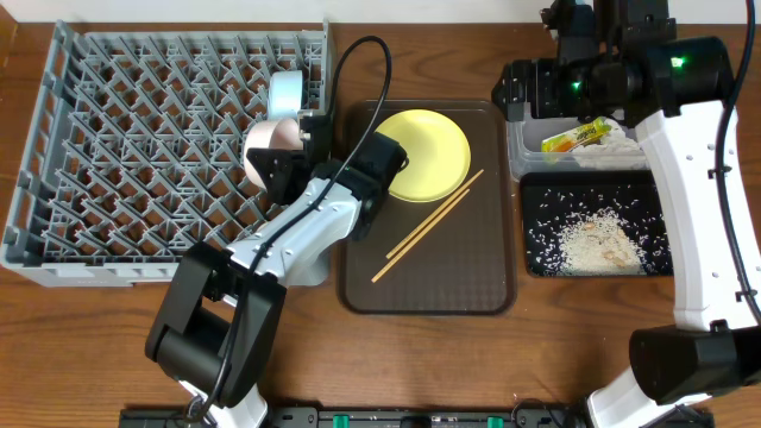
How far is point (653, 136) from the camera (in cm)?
45.2
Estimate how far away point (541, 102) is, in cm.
60.4
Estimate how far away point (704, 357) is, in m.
0.40
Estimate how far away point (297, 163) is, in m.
0.71
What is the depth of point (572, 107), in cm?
59.7
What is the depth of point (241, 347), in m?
0.45
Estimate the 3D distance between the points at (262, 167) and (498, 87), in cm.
34.5
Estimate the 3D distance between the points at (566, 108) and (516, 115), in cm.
5.5
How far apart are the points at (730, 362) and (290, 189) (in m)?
0.52
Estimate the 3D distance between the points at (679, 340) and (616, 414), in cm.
23.1
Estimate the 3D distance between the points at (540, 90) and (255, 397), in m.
0.48
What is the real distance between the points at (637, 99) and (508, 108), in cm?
17.7
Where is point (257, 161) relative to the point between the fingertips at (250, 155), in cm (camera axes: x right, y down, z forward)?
1.2, 0.9, -0.6
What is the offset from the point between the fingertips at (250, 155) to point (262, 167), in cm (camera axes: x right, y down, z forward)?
1.9, 1.8, -0.9
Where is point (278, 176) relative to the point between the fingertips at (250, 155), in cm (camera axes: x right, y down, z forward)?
5.0, 3.4, -4.4
